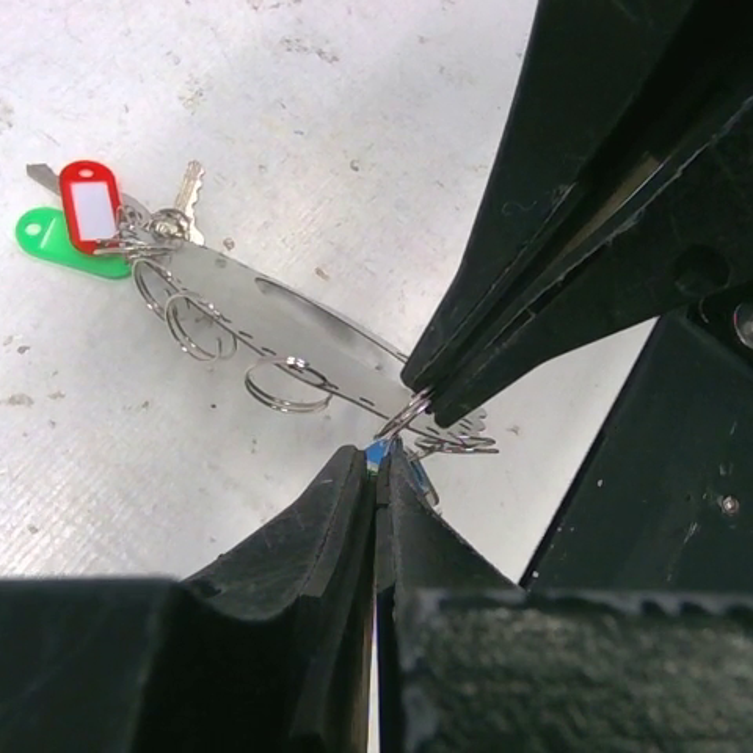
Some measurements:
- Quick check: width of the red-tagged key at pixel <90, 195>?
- ~22 mm
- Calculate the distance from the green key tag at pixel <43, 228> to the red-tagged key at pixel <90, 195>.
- ~23 mm
